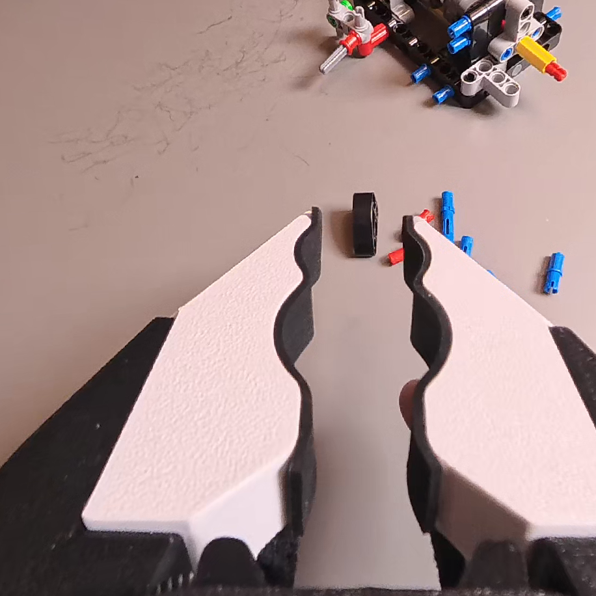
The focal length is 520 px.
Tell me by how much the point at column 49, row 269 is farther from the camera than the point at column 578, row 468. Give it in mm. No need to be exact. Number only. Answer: 187
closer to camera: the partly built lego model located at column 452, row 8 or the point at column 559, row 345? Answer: point at column 559, row 345
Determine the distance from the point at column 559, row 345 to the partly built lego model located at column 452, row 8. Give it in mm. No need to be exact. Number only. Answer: 183
